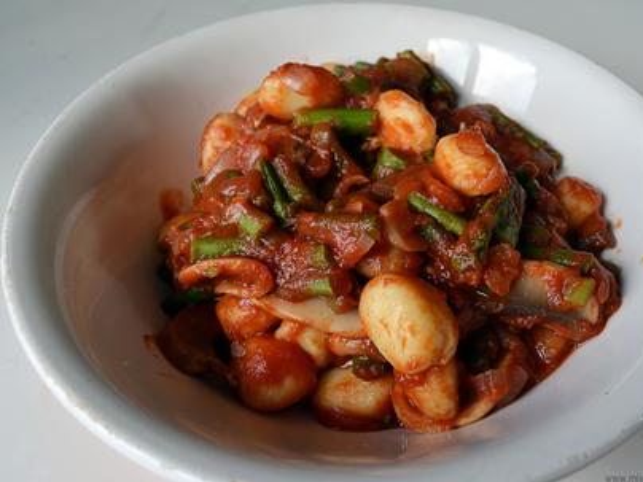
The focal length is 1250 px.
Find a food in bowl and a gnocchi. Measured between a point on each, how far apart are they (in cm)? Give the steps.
Food in bowl: pixel (379, 252), depth ~ 36.8 cm
Gnocchi: pixel (408, 322), depth ~ 34.8 cm
Gap in the image plane ~ 2.1 cm
Depth gap = 36.8 - 34.8 = 2.0 cm
Total distance = sqrt(gap in the image plane**2 + depth gap**2) = sqrt(2.1**2 + 2.0**2) = 2.9 cm
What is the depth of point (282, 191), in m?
0.387
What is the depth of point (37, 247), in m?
0.363
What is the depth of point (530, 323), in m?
0.380
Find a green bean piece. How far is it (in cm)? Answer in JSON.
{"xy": [339, 120], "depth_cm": 40.5}
